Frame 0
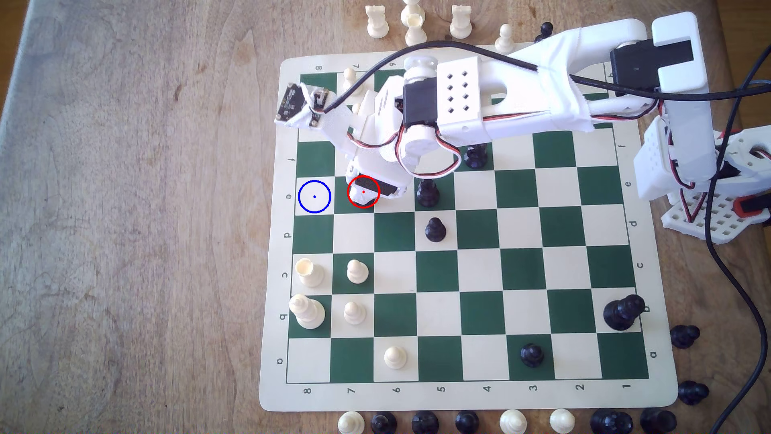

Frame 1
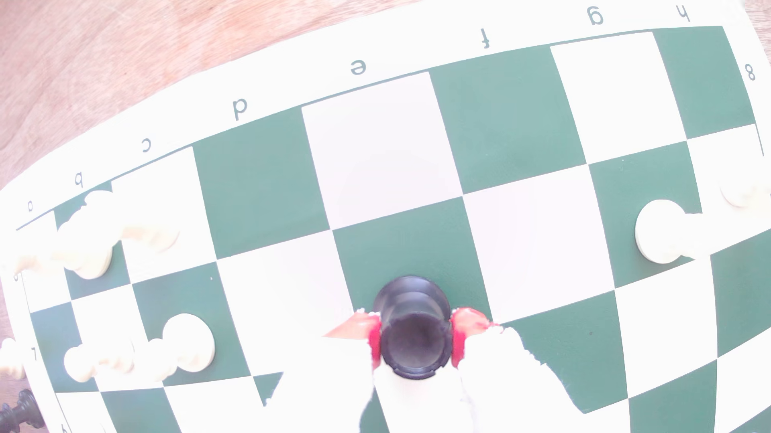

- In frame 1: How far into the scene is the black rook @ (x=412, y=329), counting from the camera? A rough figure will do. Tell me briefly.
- Seen from the camera, the black rook @ (x=412, y=329) lies at a depth of 4 in.
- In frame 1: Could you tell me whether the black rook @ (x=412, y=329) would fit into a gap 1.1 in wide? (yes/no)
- yes
